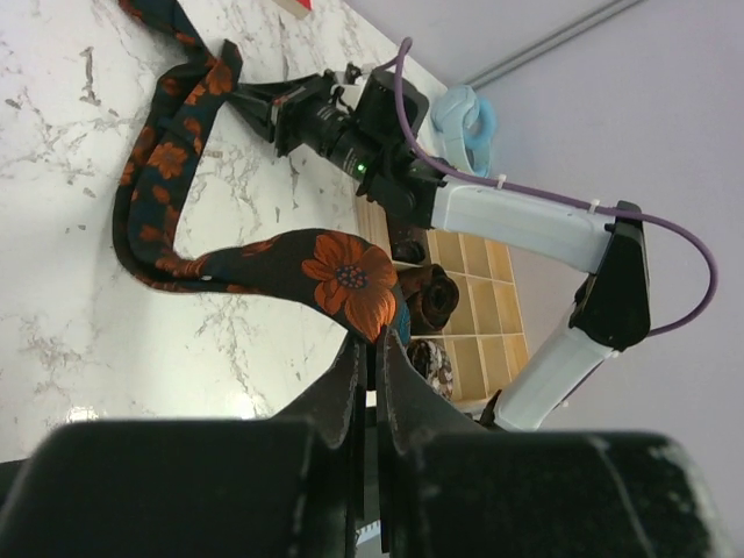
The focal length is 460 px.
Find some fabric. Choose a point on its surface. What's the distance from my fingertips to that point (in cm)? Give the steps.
Where the fingertips would meet: at (373, 337), depth ≈ 14.9 cm
Fabric: at (430, 291), depth ≈ 65.9 cm
Forward = object depth - fingertip depth = 65.9 - 14.9 = 51.0 cm
Right of the fingertips ≈ 7.7 cm
Down from the fingertips ≈ -0.3 cm
Straight-line distance = √(forward² + right² + down²) = √(51.0² + 7.7² + (-0.3)²) = 51.6 cm
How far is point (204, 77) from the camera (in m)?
0.498
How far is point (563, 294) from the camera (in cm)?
92.9
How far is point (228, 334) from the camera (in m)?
0.475
